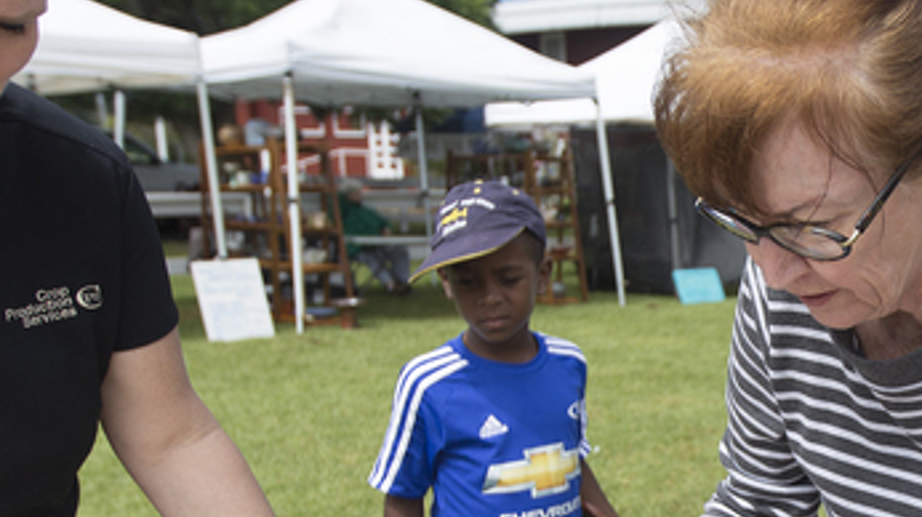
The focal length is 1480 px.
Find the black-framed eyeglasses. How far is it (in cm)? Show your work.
Position in the image: (806, 233)
Edge pixels: (720, 227), (880, 211)
Apparent size = sqrt((880 - 720)^2 + (227 - 211)^2) = 161 px
Physical size ≈ 12.2 cm
Depth = focal length * physical size / apparent size = 1480 * 12.2 / 161 = 112.1 cm
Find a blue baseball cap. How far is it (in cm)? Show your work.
Position in the image: (480, 222)
Edge pixels: (411, 275), (531, 201)
Apparent size = sqrt((531 - 411)^2 + (275 - 201)^2) = 141 px
Physical size ≈ 20.5 cm
Depth = focal length * physical size / apparent size = 1480 * 20.5 / 141 = 215.2 cm
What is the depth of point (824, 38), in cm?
106.0
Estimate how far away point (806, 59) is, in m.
1.06
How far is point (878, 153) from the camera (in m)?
1.08
